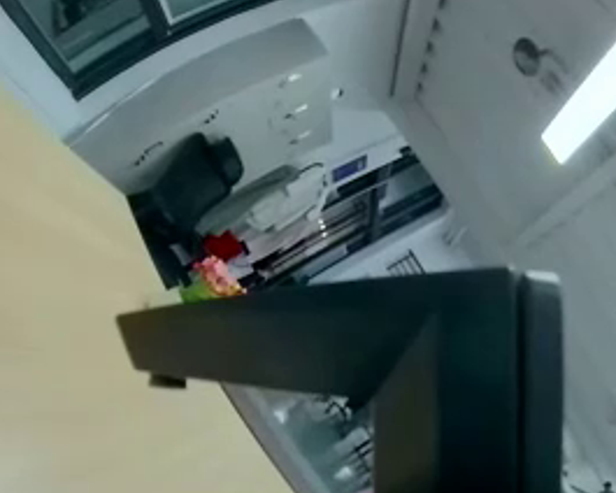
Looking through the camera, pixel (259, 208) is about 354.7 cm away.
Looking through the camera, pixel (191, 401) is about 65.0 cm away.
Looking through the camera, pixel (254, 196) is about 336.2 cm away.
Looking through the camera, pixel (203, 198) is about 228.7 cm away.
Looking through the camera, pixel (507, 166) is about 241.9 cm away.
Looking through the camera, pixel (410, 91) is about 328.1 cm away.
